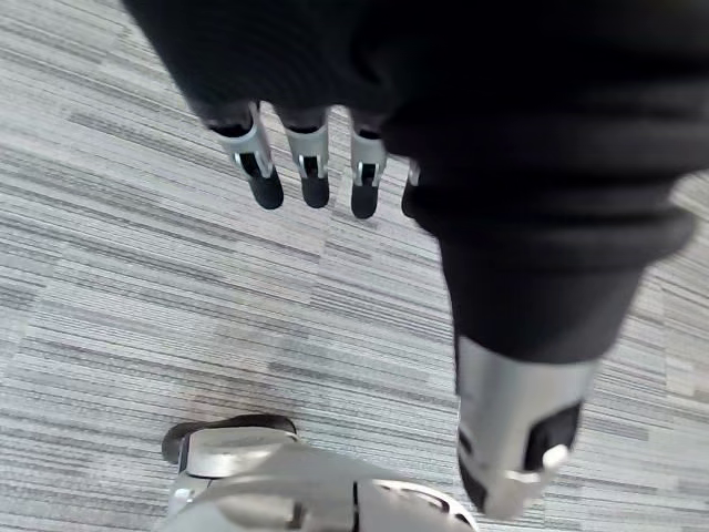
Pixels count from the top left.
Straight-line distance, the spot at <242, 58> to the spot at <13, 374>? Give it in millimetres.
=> About 646 mm
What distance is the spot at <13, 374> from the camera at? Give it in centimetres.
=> About 46.8 cm
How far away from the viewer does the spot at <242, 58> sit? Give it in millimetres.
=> About 62 mm
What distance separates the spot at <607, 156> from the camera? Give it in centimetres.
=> About 4.6 cm
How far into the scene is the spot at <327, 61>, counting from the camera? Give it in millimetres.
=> About 56 mm
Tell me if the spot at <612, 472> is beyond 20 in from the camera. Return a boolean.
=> True
